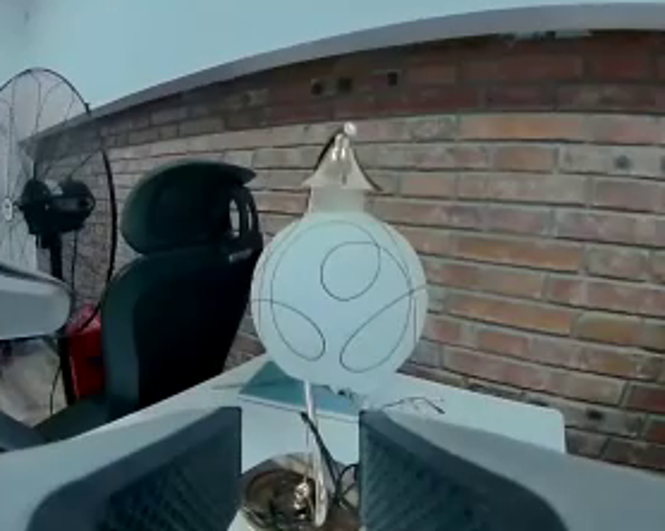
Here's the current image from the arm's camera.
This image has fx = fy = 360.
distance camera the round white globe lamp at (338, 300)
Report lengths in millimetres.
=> Somewhere near 214 millimetres.
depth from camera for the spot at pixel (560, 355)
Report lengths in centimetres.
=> Approximately 61.9 centimetres.
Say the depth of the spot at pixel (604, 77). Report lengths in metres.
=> Somewhere near 0.514 metres.
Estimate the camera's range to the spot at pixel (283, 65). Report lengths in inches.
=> It's about 33.6 inches away.
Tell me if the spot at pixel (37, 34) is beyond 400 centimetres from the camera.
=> No.
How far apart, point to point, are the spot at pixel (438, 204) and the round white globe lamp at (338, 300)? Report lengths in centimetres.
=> 55.5 centimetres or so.
